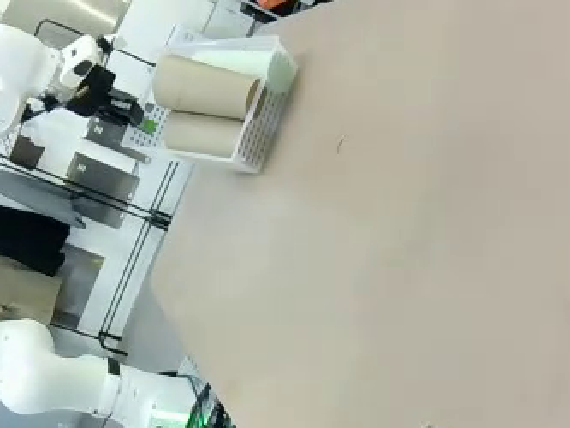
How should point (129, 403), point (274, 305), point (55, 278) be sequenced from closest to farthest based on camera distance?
point (274, 305), point (129, 403), point (55, 278)

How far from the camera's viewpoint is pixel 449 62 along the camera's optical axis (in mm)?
606

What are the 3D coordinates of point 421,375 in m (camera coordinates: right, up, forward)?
(0.110, -0.127, 0.475)

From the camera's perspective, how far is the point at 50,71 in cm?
90.9

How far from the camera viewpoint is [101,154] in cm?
426.5

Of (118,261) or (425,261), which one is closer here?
(425,261)

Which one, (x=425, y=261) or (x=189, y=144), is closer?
(x=425, y=261)

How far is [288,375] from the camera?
2.142ft

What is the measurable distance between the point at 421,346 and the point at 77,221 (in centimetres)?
410.3

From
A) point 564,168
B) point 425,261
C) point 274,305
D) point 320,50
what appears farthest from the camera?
point 320,50

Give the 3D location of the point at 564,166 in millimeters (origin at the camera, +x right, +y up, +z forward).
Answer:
(204, 37, 425)

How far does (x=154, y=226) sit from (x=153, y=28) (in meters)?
1.46

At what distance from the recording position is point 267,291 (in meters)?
0.77

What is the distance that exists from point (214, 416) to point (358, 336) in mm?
564

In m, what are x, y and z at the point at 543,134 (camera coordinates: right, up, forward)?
(0.201, 0.064, 0.454)

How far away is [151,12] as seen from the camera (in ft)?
13.96

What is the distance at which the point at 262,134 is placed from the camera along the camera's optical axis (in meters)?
0.94

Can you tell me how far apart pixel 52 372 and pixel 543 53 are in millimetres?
896

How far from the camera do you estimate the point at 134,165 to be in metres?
4.36

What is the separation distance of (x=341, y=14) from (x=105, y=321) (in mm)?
4025

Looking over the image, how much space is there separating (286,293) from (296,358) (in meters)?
0.10

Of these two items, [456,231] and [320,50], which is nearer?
[456,231]

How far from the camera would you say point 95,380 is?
1049mm
